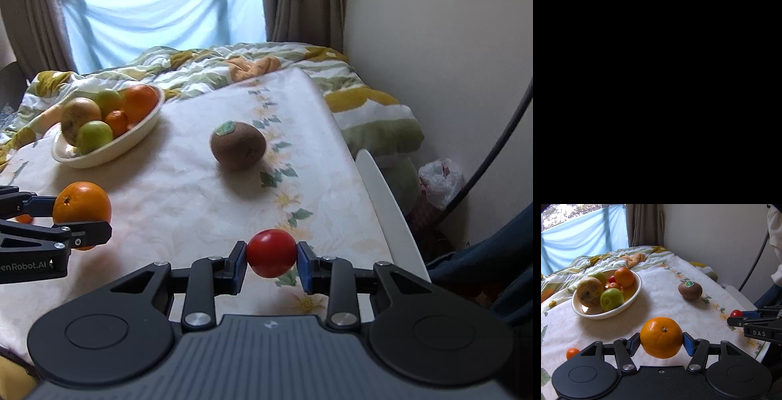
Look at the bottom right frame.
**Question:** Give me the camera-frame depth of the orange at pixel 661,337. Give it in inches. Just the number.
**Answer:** 4.8

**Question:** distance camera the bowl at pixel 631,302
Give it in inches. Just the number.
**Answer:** 9.1

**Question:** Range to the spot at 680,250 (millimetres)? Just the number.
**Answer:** 1042

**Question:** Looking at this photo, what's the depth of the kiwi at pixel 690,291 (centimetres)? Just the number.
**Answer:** 24.9

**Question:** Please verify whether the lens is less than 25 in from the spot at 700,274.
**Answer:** Yes.

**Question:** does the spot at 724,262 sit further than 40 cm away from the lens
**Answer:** Yes.

